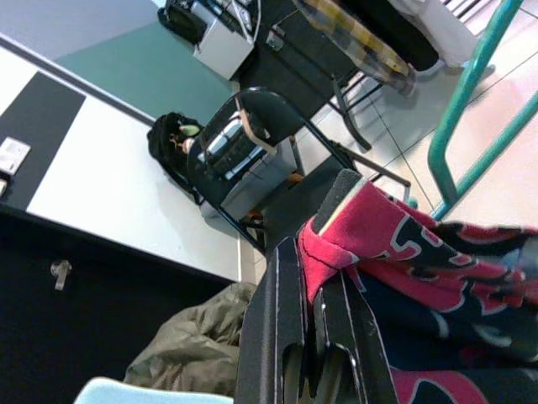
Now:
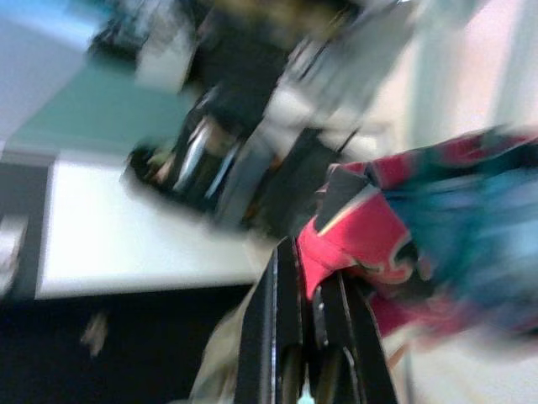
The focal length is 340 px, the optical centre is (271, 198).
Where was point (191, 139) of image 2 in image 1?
[229, 119]
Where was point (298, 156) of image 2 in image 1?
[324, 174]
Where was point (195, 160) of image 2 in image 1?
[226, 140]
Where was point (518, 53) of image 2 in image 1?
out of view
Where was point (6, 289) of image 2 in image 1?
out of view
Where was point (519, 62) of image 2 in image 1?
out of view
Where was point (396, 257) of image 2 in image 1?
on the gripper
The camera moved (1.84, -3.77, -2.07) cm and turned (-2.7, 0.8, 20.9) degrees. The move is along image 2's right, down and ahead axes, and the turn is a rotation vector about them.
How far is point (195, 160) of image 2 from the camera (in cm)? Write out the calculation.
Same point in image 1: (226, 140)
Lens distortion: small
With the camera's turn undone = (226, 140) rotated by (2.7, -0.8, -20.9) degrees = (200, 145)
Parallax in y = 145 - 160 = -15 px
Pixels from centre = 145 - 198 = -53 px
Depth = (focal length * move down - pixels from centre * move ahead) / parallax = (340 * (-3.77) - (-53) * (-2.07)) / (-15) = (-1281.8 - 109.71) / (-15) = -1391.51 / (-15) = 92.8 cm
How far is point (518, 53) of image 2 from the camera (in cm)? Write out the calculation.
Same point in image 1: out of view, so can't triangulate
Depth by eye ≈ 86.5 cm
